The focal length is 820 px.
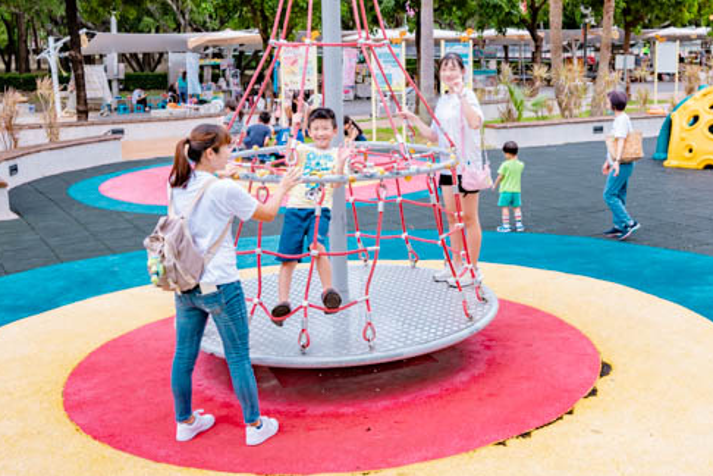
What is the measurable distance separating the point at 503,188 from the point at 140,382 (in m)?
5.49

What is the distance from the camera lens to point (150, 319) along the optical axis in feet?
24.1

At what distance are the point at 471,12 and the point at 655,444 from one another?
27400 mm

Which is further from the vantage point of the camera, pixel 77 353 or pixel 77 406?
pixel 77 353

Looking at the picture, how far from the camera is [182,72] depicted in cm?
3563

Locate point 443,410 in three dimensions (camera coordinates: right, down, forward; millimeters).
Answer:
(550, 1062, 5114)

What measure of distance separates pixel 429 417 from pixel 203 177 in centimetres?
196

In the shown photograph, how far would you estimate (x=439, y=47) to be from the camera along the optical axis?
3915 centimetres

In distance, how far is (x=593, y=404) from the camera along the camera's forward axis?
5069 millimetres

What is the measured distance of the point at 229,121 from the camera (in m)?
6.35

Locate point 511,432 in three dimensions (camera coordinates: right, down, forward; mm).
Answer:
(902, 1122, 4740)

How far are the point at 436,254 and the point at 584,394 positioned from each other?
154 inches

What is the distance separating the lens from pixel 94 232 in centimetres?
1109

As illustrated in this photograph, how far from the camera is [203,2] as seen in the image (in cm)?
2638

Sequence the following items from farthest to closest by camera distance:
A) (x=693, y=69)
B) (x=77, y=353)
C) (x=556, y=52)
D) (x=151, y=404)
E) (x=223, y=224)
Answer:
(x=693, y=69)
(x=556, y=52)
(x=77, y=353)
(x=151, y=404)
(x=223, y=224)

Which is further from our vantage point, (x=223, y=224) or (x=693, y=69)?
(x=693, y=69)

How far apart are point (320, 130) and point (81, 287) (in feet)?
13.4

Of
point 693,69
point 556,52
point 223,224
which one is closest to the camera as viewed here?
point 223,224

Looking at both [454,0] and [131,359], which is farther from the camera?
[454,0]

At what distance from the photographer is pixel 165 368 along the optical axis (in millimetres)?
6109

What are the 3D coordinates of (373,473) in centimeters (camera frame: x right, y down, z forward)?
(10, 122, 438)

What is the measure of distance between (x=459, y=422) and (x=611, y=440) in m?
0.89

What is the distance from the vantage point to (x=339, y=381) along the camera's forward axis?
5714 mm
